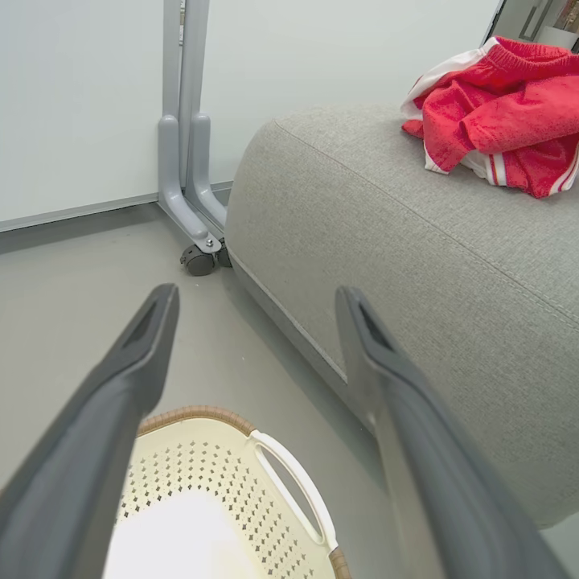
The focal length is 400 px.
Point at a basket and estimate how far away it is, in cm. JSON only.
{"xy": [210, 517], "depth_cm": 43.7}
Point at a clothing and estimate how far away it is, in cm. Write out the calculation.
Pixel: (511, 107)
Edges: (525, 190), (548, 47)
Size in the image = sqrt((548 - 525)^2 + (190 - 47)^2) = 145 px
Actual size ≈ 13.9 cm
Depth = focal length * actual size / size in the image = 400 * 13.9 / 145 = 38.3 cm
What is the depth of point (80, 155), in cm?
67.7
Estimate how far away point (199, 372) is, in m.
0.591
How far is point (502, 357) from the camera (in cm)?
32.6
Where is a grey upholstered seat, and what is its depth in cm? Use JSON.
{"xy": [553, 300], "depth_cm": 31.2}
